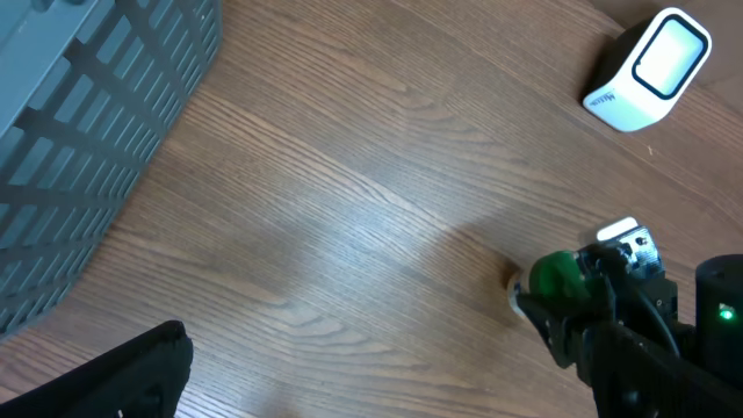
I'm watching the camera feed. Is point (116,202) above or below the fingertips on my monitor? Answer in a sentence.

Point (116,202) appears above the fingertips in the picture.

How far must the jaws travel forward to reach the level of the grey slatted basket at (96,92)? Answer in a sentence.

Projected onto the approach axis, the distance from the fingertips to the grey slatted basket at (96,92) comes to 5.3 inches.

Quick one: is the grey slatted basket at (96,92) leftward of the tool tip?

yes

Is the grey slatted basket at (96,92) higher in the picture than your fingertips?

Yes.

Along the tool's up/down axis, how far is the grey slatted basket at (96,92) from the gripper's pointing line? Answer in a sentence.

In the end effector frame, the vertical misalignment between the approach axis and the grey slatted basket at (96,92) is 1.6 inches up.

